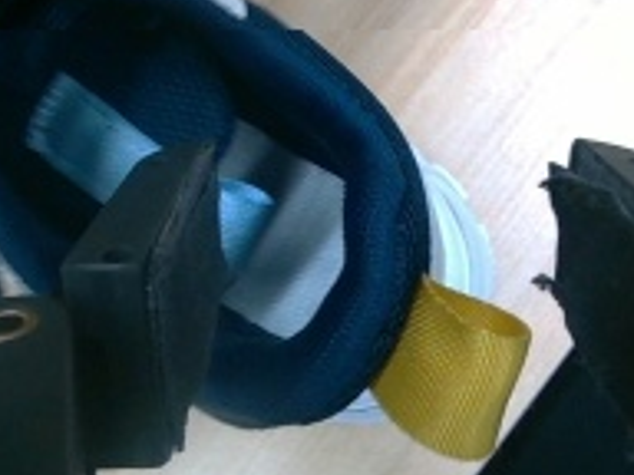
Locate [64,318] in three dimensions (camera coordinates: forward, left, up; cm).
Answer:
(7.6, 2.6, -0.8)

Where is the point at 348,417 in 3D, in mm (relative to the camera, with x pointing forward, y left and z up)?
(212, -9, -53)

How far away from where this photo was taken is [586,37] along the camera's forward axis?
211 mm

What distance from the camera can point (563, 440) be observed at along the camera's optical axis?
0.279 meters

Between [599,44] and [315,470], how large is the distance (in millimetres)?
153

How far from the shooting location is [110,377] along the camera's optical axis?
8.0 cm

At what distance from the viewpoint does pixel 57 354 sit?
0.232 feet

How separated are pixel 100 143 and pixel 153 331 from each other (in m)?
0.117

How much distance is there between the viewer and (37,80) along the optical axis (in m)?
0.178

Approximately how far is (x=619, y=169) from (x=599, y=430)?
205 millimetres

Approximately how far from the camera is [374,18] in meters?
0.211

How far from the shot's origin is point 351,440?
0.700 feet

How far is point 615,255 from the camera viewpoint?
3.66 inches

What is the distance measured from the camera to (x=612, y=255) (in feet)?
0.307

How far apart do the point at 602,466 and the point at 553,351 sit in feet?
0.312

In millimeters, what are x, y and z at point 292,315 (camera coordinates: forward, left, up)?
(197, 6, -21)
